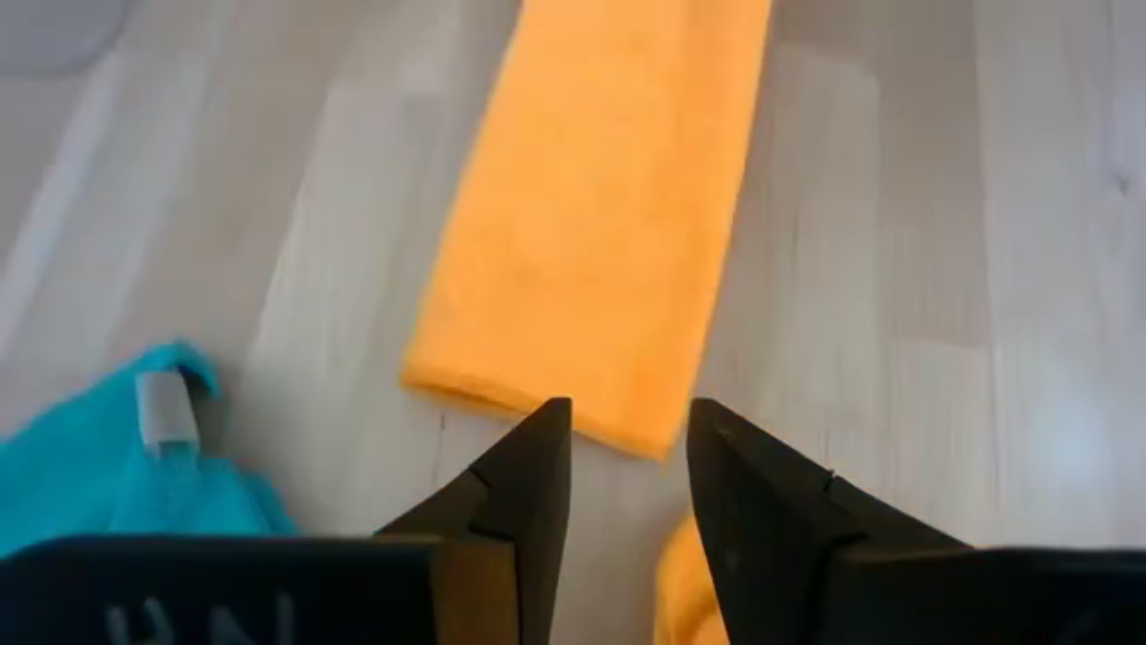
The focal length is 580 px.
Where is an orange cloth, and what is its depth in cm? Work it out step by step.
Pixel: (570, 294)
Opposite edges: (471, 159), (727, 234)
Size in the image = √((727 - 471)² + (234 - 159)²) = 267 px
Real size ≈ 10.0 cm
Depth = focal length · real size / size in the image = 580 · 10.0 / 267 = 21.7 cm
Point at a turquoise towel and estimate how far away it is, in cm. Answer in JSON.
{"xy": [85, 482], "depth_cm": 15.9}
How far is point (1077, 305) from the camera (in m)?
0.24
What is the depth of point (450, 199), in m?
0.23
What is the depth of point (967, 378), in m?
0.22
